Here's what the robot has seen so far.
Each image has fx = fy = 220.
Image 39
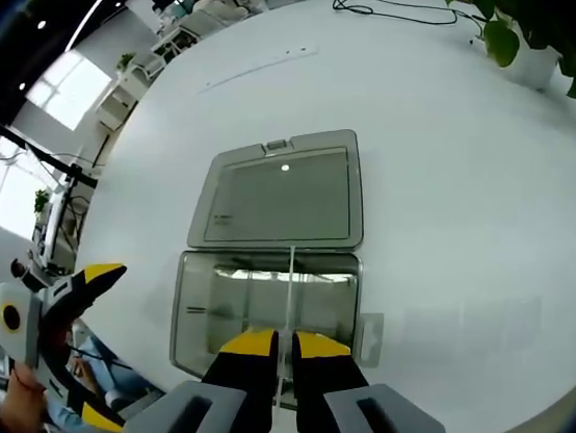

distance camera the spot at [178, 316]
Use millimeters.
171 mm
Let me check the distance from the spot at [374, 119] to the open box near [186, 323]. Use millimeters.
295 mm
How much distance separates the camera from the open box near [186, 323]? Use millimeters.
178 mm
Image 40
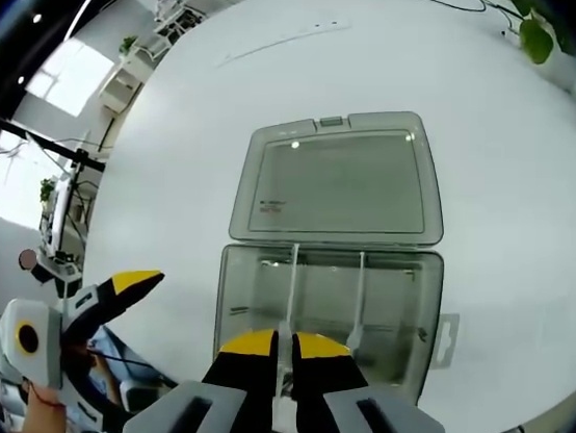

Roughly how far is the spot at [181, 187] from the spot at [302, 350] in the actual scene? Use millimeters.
275 mm
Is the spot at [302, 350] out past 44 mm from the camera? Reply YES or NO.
YES
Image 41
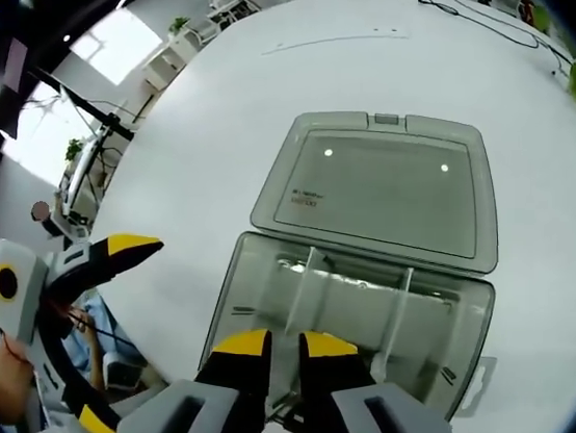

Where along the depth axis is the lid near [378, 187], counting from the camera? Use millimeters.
141 mm
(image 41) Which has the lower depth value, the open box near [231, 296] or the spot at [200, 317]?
the open box near [231, 296]
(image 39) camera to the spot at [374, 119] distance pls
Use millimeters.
224 mm
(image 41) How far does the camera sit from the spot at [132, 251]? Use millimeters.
134 mm
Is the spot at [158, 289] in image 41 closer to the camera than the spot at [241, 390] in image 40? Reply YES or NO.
NO
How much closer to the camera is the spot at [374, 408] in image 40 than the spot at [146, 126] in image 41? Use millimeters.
460 mm
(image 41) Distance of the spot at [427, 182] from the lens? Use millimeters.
129 mm
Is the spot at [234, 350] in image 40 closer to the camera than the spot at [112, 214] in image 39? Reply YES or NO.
YES
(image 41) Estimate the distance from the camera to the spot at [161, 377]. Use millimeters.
179 mm
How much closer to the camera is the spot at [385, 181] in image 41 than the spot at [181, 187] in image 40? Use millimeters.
144 mm
